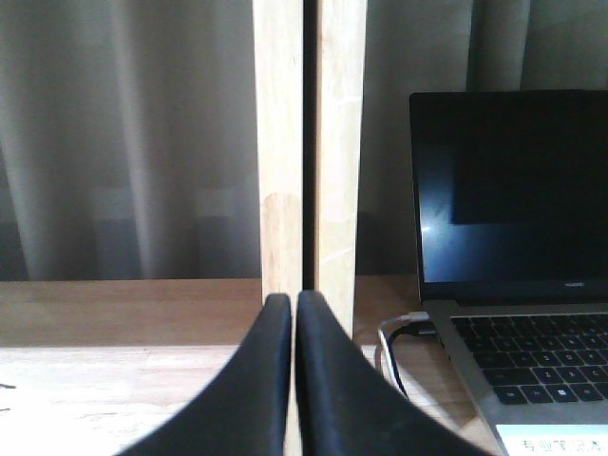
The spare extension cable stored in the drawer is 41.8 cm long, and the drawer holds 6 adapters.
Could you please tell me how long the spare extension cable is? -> 41.8 cm
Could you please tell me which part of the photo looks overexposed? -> The lower left
i need the depth for the wooden post at (x=282, y=142) -> The camera sees the wooden post at (x=282, y=142) at a depth of 17.1 centimeters.
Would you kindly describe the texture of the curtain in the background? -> It hangs in soft vertical folds.
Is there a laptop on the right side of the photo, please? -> Yes, there is.
For the log: distance between the surface at (x=374, y=426) and the wooden post at (x=282, y=142)? -> The surface at (x=374, y=426) and the wooden post at (x=282, y=142) sit about 11.9 centimeters from each other.
